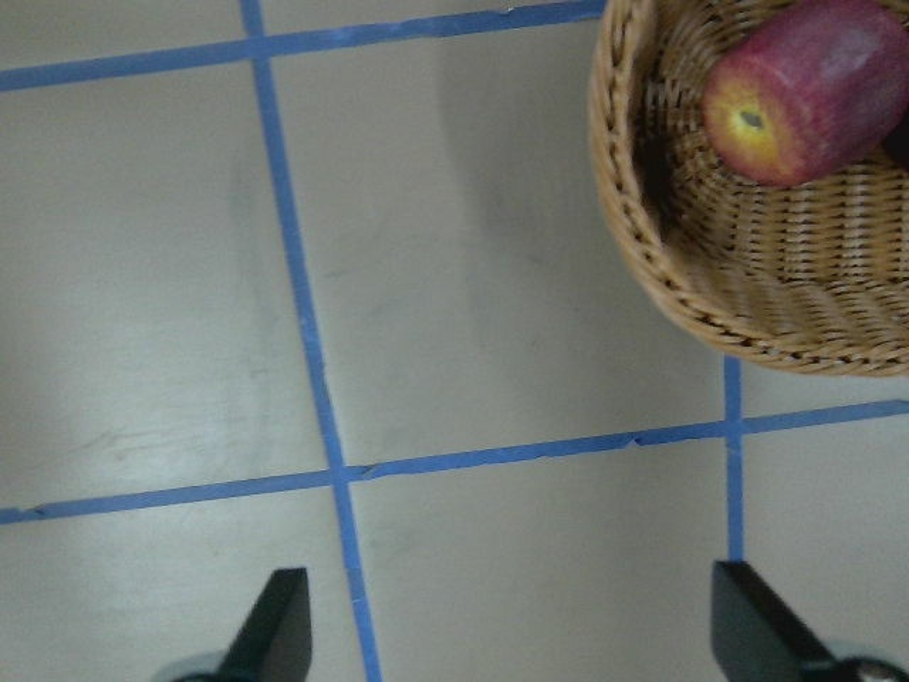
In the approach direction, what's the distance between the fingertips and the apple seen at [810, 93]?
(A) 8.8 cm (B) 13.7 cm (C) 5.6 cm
(B) 13.7 cm
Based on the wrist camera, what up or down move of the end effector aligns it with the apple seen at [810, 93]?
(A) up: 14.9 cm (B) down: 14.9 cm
(A) up: 14.9 cm
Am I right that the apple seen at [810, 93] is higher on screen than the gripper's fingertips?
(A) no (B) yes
(B) yes
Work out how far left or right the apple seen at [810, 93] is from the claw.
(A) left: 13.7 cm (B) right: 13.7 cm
(B) right: 13.7 cm
